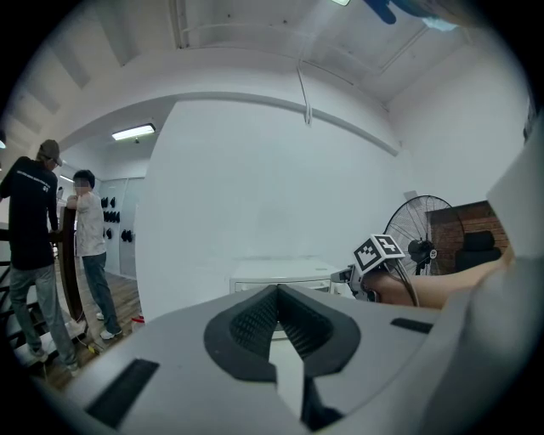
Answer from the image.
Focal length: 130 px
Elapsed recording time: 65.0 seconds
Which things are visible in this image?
Visible are two people, a dark gripper, a marker cube, an arm, a large fan, a brick-patterned surface, white walls and ceiling lights.
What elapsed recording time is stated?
The stated elapsed recording time is 65.0 seconds.
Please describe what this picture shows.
The picture is a wide-angle view from a gripper-mounted camera in a white-walled room, with two people standing on the left and an arm beside a cube bearing black-and-white markers on the right.
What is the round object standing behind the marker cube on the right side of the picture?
It is a large fan with a wire guard.
Give me the direct distance from the spot at pixel <333, 148> to the spot at pixel <237, 215>. (Unit: millimeters)
824
